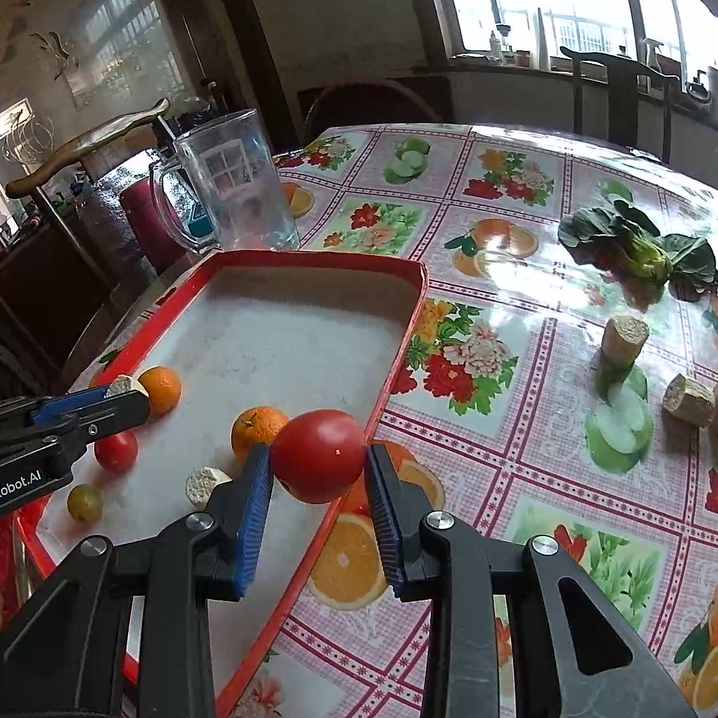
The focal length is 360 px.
Question: Relative to the small yellow-green fruit @ (85, 502), where is the red tomato @ (319, 455) along the camera's left/right, up/down and forward/back axes? [millimetres]
Answer: right: 147, then up: 61, then back: 73

Question: With the gripper camera view in mind, would the red tomato @ (319, 455) be narrower than 13 millimeters? True or false?
Answer: false

